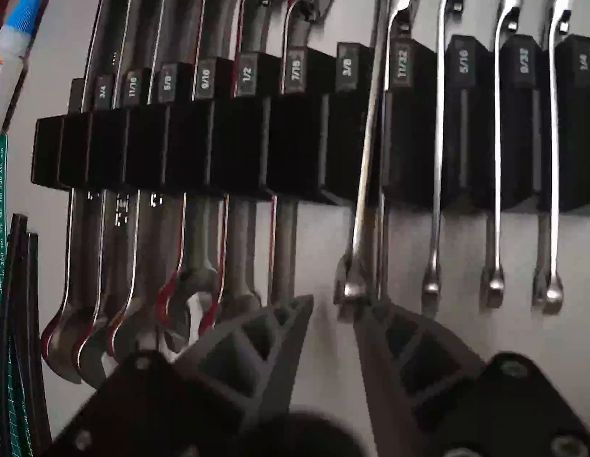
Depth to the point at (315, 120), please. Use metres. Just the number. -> 0.109
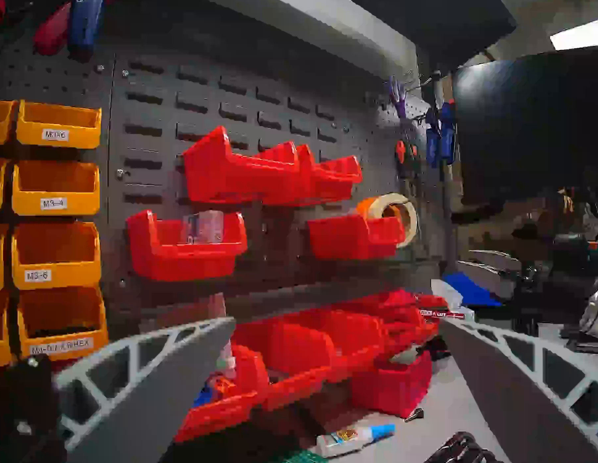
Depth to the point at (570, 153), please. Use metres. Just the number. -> 0.661
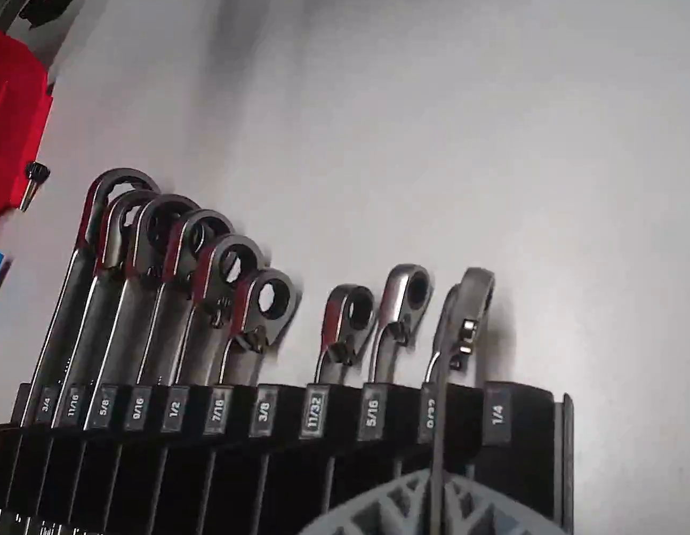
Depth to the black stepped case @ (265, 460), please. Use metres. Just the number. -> 0.135
